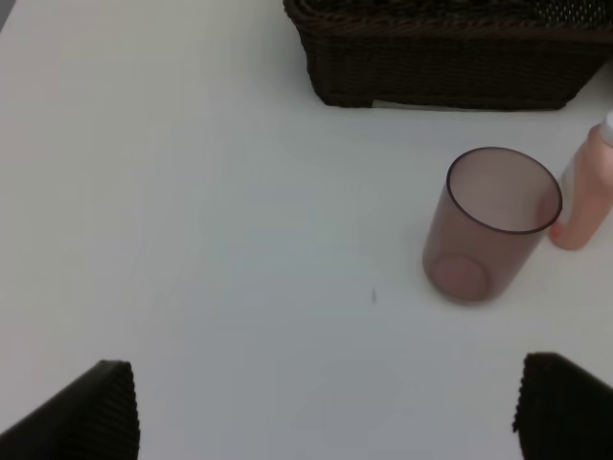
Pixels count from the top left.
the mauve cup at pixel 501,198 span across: 68 millimeters
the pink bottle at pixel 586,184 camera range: 427 millimeters
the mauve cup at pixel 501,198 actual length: 113 millimeters
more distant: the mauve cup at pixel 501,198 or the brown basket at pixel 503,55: the brown basket
